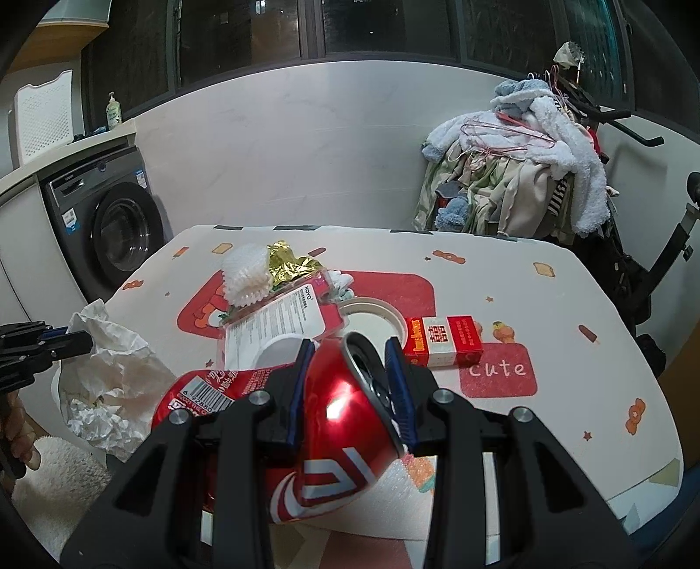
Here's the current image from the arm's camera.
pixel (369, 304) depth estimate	0.299 m.
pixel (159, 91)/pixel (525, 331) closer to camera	Pixel (525, 331).
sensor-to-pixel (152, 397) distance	0.152 m.
